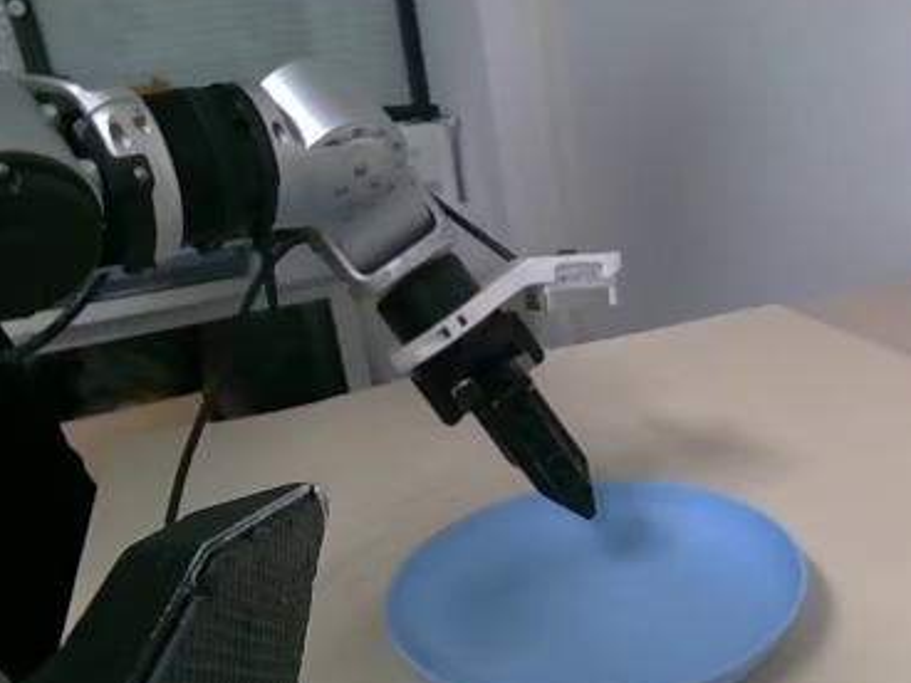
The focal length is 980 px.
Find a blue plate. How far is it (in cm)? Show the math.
Pixel: (548, 617)
Opposite edges: (392, 637), (806, 575)
Size in the image = sqrt((806 - 392)**2 + (637 - 575)**2) = 419 px
Physical size ~ 18.4 cm
Depth = focal length * physical size / size in the image = 980 * 18.4 / 419 = 43.0 cm
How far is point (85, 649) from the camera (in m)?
0.065
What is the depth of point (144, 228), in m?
0.377
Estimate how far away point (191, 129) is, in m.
0.389
